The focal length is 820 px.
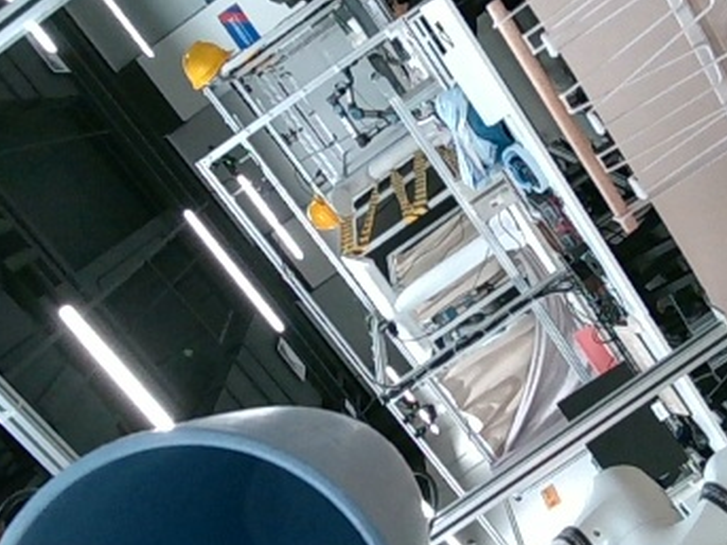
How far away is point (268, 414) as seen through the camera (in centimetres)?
17.3

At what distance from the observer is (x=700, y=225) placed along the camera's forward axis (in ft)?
4.370

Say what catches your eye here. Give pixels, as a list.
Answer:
- cup holder (668,54)

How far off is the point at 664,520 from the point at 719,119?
0.458 meters

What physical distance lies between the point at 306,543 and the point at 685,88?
0.862 meters

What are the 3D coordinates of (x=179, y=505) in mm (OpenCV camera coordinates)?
(-44, 56, 203)

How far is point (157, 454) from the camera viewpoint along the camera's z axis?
183mm

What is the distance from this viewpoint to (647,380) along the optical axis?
1614mm

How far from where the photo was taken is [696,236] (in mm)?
1405

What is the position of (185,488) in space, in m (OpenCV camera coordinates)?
(-0.043, 0.053, 0.204)

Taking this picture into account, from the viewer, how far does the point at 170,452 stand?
189 mm

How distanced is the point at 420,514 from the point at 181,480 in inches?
2.36

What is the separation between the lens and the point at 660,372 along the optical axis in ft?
5.280

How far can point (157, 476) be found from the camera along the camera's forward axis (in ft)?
0.619
